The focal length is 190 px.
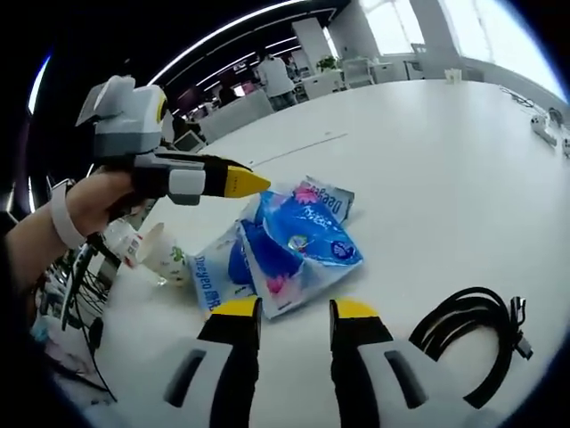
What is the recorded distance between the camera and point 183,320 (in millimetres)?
188

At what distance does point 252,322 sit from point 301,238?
11.3 centimetres

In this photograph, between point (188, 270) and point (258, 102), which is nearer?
point (188, 270)

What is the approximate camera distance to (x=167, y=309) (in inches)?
8.24

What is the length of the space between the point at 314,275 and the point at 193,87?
4.05 meters

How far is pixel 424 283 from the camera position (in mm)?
126

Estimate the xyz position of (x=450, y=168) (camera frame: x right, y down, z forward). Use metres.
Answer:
(0.225, -0.069, 0.195)

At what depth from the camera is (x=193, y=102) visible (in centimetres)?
277.2

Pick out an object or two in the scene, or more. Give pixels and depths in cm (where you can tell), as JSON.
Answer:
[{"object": "cable", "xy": [472, 334]}, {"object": "paper cup", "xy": [165, 259], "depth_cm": 19.7}]

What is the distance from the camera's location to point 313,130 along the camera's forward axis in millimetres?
458

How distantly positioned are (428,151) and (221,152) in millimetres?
695

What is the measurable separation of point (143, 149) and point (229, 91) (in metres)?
3.11

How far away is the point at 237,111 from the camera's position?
940 mm

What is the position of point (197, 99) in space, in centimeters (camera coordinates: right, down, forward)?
(-187.1, -227.3, 275.6)

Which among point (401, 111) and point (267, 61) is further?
point (267, 61)

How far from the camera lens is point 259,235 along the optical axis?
22.0 centimetres

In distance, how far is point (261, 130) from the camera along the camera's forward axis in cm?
66.6

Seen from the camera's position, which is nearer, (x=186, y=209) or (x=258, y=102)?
(x=186, y=209)
